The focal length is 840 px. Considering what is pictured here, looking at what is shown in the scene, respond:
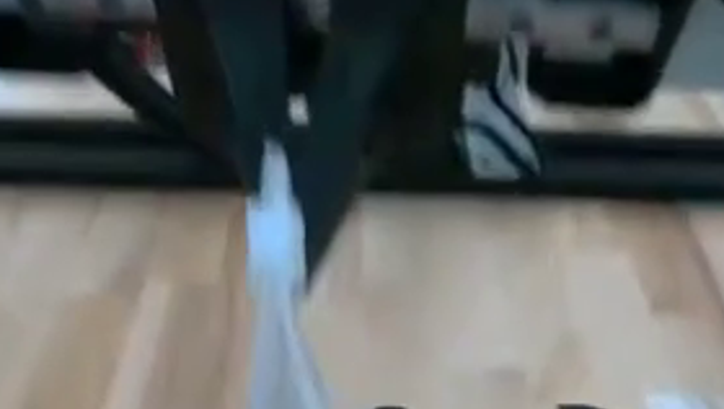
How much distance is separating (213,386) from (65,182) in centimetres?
22.6

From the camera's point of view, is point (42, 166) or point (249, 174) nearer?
point (249, 174)

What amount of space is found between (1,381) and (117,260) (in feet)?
0.367

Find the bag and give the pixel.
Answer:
(280, 330)

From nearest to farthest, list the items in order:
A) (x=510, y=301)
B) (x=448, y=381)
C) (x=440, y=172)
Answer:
(x=448, y=381) < (x=510, y=301) < (x=440, y=172)

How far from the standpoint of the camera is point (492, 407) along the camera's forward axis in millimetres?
428

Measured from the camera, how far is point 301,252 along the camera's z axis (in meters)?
0.159

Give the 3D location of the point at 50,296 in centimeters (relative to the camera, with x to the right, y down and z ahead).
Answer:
(-18.2, 5.5, 49.4)

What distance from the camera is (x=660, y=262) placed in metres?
0.536

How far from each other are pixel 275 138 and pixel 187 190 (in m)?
0.435

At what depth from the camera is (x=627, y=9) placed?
0.205 m

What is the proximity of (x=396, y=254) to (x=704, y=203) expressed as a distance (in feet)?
0.771

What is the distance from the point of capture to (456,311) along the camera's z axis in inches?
19.33

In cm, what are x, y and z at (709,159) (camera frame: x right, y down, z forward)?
(26.1, -3.3, 62.1)

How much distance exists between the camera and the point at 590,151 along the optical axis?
624 mm

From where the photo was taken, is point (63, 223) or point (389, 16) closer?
point (389, 16)

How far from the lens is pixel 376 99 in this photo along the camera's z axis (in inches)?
7.18

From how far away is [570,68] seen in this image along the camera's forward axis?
0.226 metres
